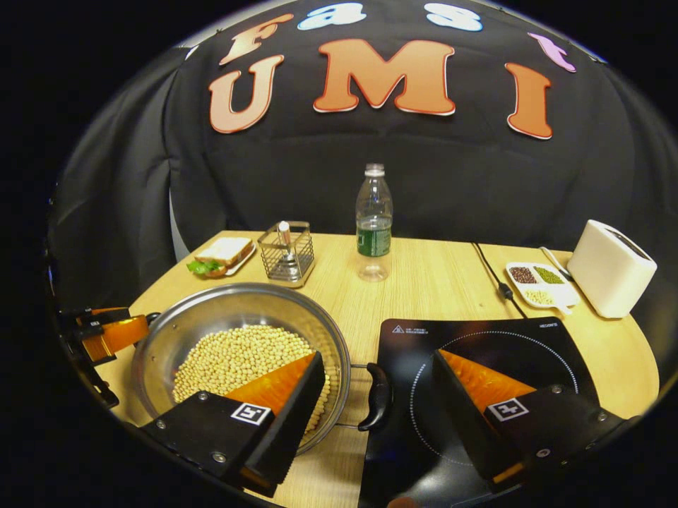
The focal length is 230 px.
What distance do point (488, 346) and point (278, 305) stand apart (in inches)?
11.15

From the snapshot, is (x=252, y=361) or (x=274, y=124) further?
(x=274, y=124)

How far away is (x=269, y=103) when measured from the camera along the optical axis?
49.7cm

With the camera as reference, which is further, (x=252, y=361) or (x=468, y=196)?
(x=468, y=196)

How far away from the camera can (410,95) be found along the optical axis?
0.431 metres

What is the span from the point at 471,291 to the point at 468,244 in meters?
0.228

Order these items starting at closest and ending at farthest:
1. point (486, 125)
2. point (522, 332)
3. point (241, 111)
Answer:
1. point (522, 332)
2. point (486, 125)
3. point (241, 111)

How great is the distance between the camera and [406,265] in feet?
1.616

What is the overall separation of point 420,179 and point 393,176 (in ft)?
0.250

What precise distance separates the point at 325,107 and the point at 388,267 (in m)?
0.510

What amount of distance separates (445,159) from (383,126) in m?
0.196

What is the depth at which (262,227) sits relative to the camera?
73.4cm

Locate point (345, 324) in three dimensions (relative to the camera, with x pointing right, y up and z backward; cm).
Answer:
(0.8, -12.7, -34.6)

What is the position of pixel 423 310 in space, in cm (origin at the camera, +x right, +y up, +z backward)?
(14.3, -11.0, -35.7)

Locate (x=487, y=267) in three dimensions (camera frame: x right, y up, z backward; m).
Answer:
(0.341, -0.035, -0.440)

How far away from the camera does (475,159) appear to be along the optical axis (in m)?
0.478

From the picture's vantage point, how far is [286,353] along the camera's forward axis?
0.264 meters

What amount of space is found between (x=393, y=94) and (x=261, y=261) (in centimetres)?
58.9

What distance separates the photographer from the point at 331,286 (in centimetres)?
44.5

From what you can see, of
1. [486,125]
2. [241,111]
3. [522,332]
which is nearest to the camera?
[522,332]

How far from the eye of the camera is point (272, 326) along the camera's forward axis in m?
0.307

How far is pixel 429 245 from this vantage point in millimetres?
569

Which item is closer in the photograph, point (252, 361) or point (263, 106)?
point (252, 361)
